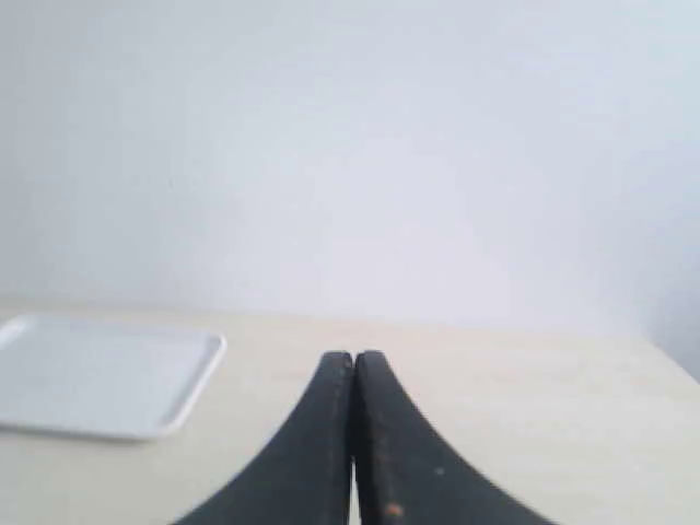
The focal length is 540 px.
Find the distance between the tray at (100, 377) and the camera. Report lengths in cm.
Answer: Depth: 51.3 centimetres.
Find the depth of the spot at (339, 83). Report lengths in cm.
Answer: Roughly 56.9 centimetres from the viewpoint.
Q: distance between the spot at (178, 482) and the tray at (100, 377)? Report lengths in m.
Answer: 0.166 metres
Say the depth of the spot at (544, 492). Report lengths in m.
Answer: Close to 0.414 metres.
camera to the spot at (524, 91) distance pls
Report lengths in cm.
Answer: 56.8 centimetres.
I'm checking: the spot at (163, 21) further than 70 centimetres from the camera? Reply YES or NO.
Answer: NO
